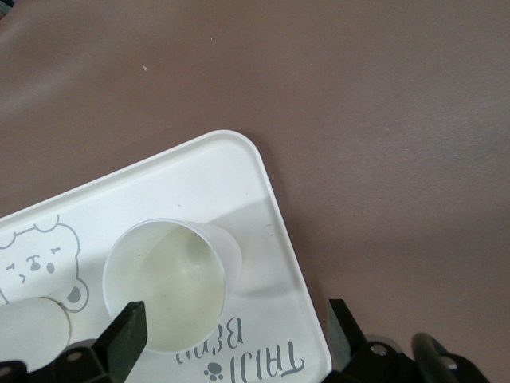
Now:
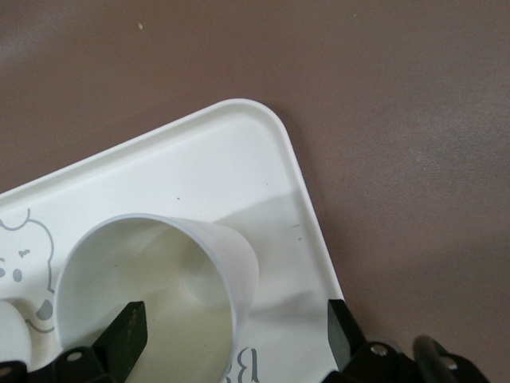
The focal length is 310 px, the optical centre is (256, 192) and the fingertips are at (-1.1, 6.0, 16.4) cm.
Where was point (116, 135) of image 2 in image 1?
[129, 154]
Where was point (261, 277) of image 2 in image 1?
[244, 264]
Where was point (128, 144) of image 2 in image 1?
[139, 163]
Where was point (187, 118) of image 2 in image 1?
[184, 144]
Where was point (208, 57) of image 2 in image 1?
[199, 95]
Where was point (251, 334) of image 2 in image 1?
[236, 307]
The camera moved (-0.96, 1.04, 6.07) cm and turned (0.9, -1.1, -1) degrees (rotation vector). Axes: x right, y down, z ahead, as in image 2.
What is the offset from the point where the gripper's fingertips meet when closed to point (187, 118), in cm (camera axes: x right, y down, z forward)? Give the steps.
In image 1: (184, 144)
Lens distortion: small
Corrected for the turn = (184, 144) rotated by (-0.9, 1.1, 1) degrees = (191, 148)
Parallax in y = 148 - 118 = 30 px
Pixels from centre = 148 - 192 = -44 px
Depth = (focal length * move down - pixels from centre * move ahead) / parallax = (310 * 1.04 - (-44) * 6.07) / 30 = (322.4 - (-267.08)) / 30 = 589.48 / 30 = 19.6 cm
Right of the camera = (x - centre x) * depth / focal length = (187 - 256) * 19.6 / 310 = -4.4 cm
Down from the camera = (y - centre y) * depth / focal length = (118 - 192) * 19.6 / 310 = -4.7 cm
From the fingertips = (right, down, depth) - fingertips = (-4.4, -4.7, 19.6) - (-1.1, 6.0, 16.4) = (-3.3, -10.7, 3.2) cm
If I closed now, would that point be between the fingertips? no
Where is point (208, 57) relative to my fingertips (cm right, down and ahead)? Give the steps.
In image 1: (199, 95)
Lens distortion: small
Corrected for the turn = (199, 95) rotated by (-0.9, 1.1, 1) degrees = (207, 100)
Parallax in y = 100 - 57 = 43 px
Pixels from centre = 100 - 192 = -92 px
Depth = (focal length * move down - pixels from centre * move ahead) / parallax = (310 * 1.04 - (-92) * 6.07) / 43 = (322.4 - (-558.44)) / 43 = 880.84 / 43 = 20.5 cm
Right of the camera: about -3.2 cm
Down from the camera: about -9.1 cm
From the fingertips = (right, down, depth) - fingertips = (-3.2, -9.1, 20.5) - (-1.1, 6.0, 16.4) = (-2.1, -15.1, 4.1) cm
If I closed now, would that point be between the fingertips? no
